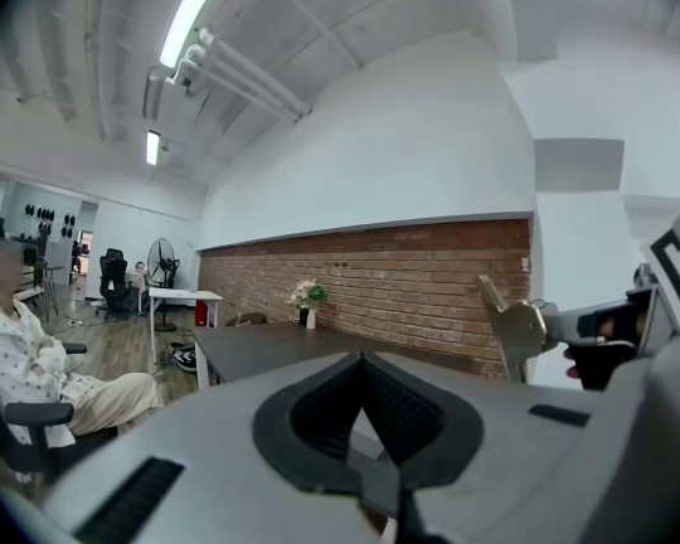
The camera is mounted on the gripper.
Between pixel (412,221) and pixel (324,112), the one closer to the camera is pixel (412,221).
The real-world distance between pixel (412,221) and pixel (403,260) is approximately 233 mm.
The distance from pixel (475,166) to pixel (324,112) is 1481 mm.
Looking at pixel (218,102) and pixel (475,166), what sits nearer the lens is pixel (475,166).
Pixel (331,243) lies at roughly 1395 mm from the camera.
The depth of pixel (402,261) is 1037 mm.
